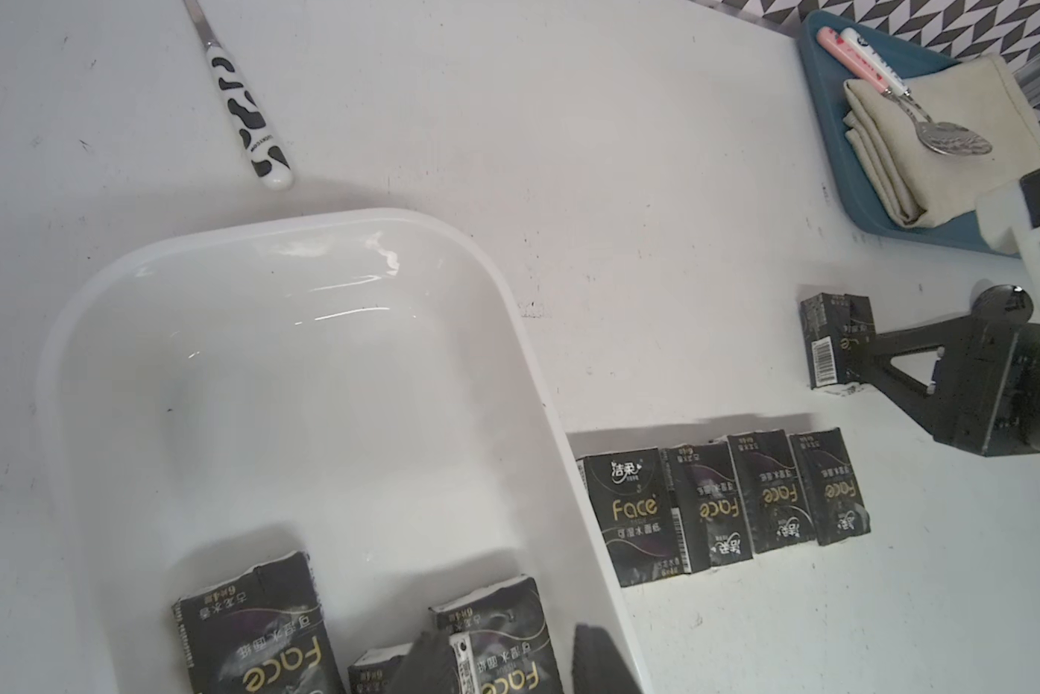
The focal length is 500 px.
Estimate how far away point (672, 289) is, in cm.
34.7
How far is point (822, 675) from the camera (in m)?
0.300
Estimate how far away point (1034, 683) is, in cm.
35.8
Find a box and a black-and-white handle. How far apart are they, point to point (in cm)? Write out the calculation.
Box: pixel (821, 454), depth ≈ 32.0 cm
Black-and-white handle: pixel (264, 150), depth ≈ 26.4 cm
Offset across the image ≈ 36.9 cm
Depth offset = 32.0 − 26.4 = 5.6 cm
Straight-line distance = √(offset across the image² + depth offset²) = √(36.9² + 5.6²) = 37.3 cm
